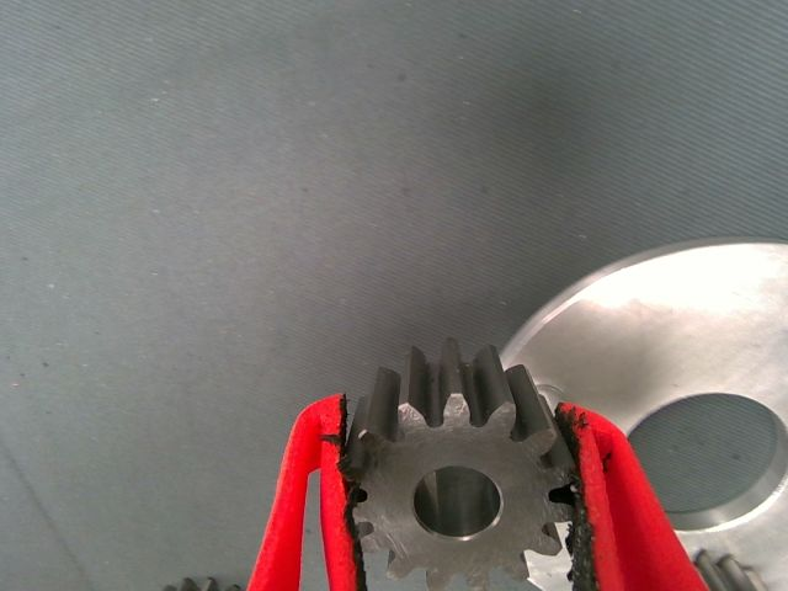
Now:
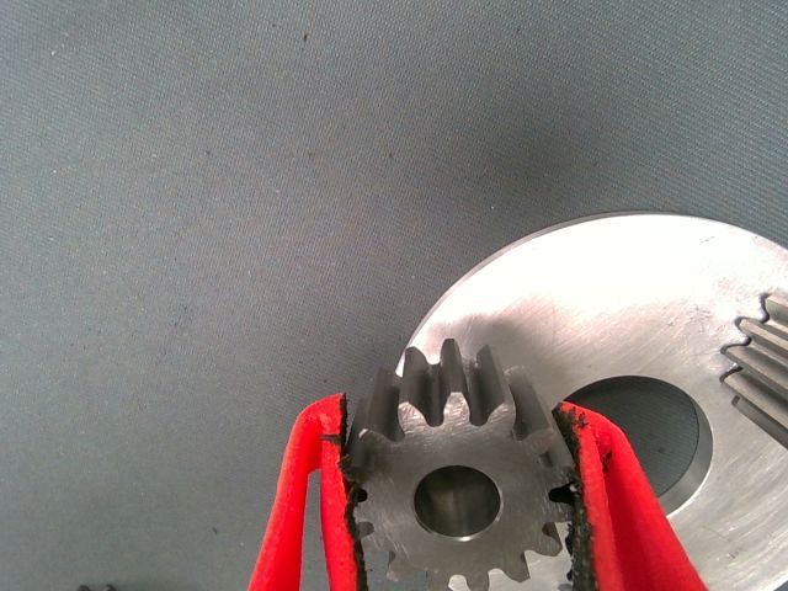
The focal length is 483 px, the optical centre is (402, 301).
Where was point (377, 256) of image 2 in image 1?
[469, 282]
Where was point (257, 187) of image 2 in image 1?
[353, 219]
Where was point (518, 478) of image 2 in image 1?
on the gripper
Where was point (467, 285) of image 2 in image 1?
[558, 309]
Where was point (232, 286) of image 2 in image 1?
[326, 311]
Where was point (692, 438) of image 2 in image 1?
[768, 446]
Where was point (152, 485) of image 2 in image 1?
[247, 490]
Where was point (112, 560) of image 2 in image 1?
[210, 555]
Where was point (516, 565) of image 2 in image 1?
on the gripper
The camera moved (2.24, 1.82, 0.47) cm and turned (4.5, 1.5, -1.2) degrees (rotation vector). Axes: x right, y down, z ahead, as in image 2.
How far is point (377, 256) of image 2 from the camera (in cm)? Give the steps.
Match in image 1: (469, 282)
Lens distortion: small
With the camera's turn undone = (469, 282) rotated by (-4.5, -1.5, 1.2) degrees = (456, 321)
Parallax in x = 456 − 377 = 79 px
Pixels from centre = 456 − 402 = 54 px
Depth = (focal length × move right − pixels from centre × move ahead) / parallax = (483 × 2.24 − 54 × 0.47) / 79 = (1081.92 − 25.38) / 79 = 1056.54 / 79 = 13.4 cm
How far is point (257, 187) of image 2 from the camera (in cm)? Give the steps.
Match in image 1: (353, 219)
Lens distortion: small
With the camera's turn undone = (353, 219) rotated by (-4.5, -1.5, 1.2) degrees = (342, 256)
Parallax in x = 342 − 257 = 85 px
Pixels from centre = 342 − 402 = -60 px
Depth = (focal length × move right − pixels from centre × move ahead) / parallax = (483 × 2.24 − (-60) × 0.47) / 85 = (1081.92 − (-28.2)) / 85 = 1110.12 / 85 = 13.1 cm
